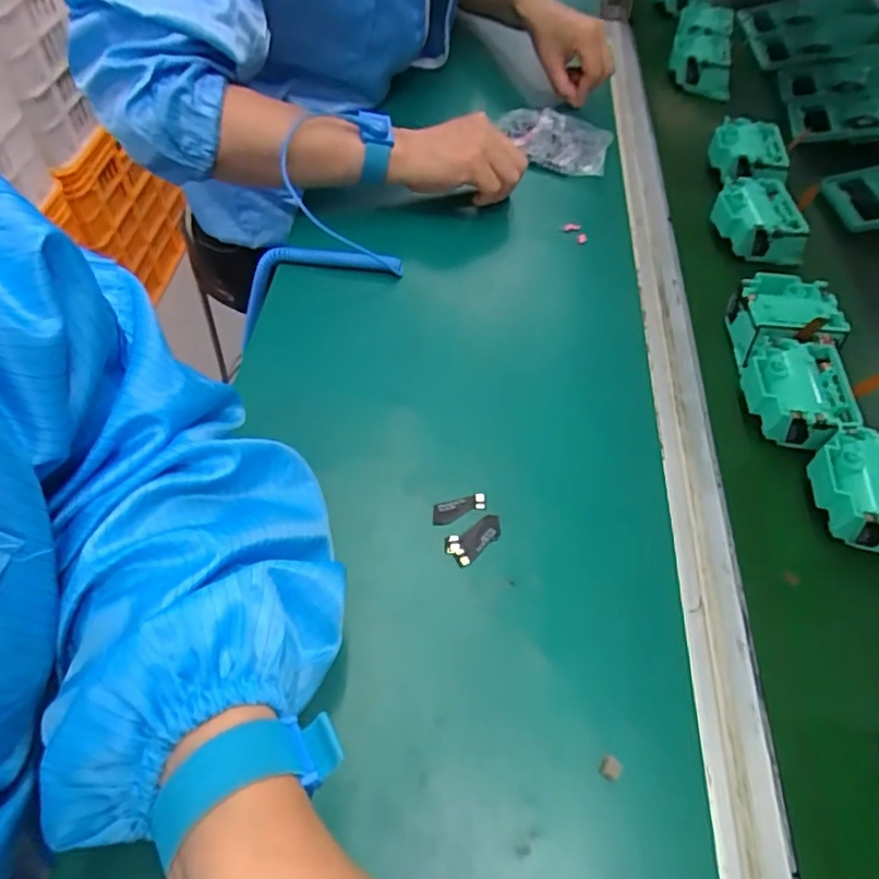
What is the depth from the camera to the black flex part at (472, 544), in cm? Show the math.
Edge pixels: (446, 554), (500, 523)
Real size across the view ≈ 3.8 cm
Size in pixels = √((500 − 446)² + (554 − 523)²) = 62 px
Focal length ≈ 610 px
Depth = focal length × real size / size in pixels = 610 × 3.8 / 62 = 37.4 cm
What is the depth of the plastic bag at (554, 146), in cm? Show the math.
Edge pixels: (496, 121), (605, 162)
Real size across the view ≈ 12.1 cm
Size in pixels = √((605 − 496)² + (162 − 121)²) = 116 px
Depth = focal length × real size / size in pixels = 610 × 12.1 / 116 = 63.6 cm
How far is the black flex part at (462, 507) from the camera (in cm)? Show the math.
Edge pixels: (432, 517), (486, 502)
Real size across the view ≈ 3.5 cm
Size in pixels = √((486 − 432)² + (517 − 502)²) = 56 px
Depth = focal length × real size / size in pixels = 610 × 3.5 / 56 = 38.1 cm
